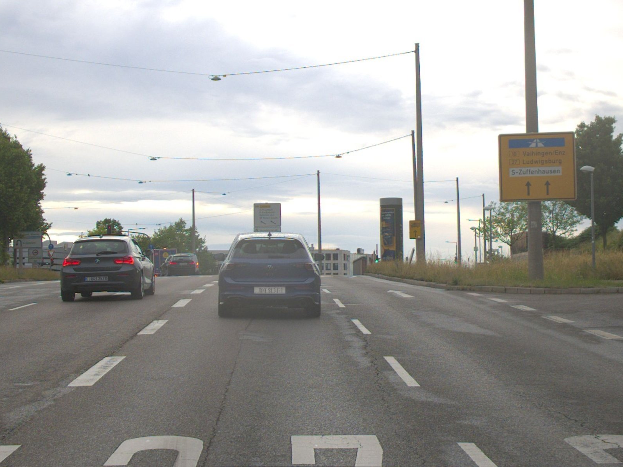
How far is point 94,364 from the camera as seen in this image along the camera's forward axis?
1501cm

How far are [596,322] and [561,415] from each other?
10.4 meters

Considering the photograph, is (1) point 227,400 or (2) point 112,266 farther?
(2) point 112,266

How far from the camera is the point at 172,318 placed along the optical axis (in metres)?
22.9

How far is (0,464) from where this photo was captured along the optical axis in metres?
8.60

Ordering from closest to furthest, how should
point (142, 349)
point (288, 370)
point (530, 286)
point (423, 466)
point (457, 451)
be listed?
point (423, 466), point (457, 451), point (288, 370), point (142, 349), point (530, 286)

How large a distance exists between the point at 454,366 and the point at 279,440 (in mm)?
5566

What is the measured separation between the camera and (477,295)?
2986 cm

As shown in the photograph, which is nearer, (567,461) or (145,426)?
(567,461)

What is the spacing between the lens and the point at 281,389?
1262cm

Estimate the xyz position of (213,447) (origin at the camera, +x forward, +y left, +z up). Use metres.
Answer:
(9.26, 0.68, -1.48)

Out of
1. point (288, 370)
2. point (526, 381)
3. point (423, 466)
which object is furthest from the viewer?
point (288, 370)

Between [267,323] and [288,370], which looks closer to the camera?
[288,370]

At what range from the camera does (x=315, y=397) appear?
1211cm

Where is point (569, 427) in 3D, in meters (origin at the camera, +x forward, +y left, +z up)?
(10.16, -1.96, -1.47)

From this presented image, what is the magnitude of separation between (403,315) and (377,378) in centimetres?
989

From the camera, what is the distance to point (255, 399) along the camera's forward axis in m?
11.9

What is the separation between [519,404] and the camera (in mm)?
11635

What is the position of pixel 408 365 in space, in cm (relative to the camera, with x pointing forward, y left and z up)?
(1487, -108, -146)

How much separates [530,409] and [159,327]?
1023cm

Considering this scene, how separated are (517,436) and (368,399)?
238 centimetres

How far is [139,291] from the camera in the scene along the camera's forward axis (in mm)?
28498

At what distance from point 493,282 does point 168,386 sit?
69.1 feet
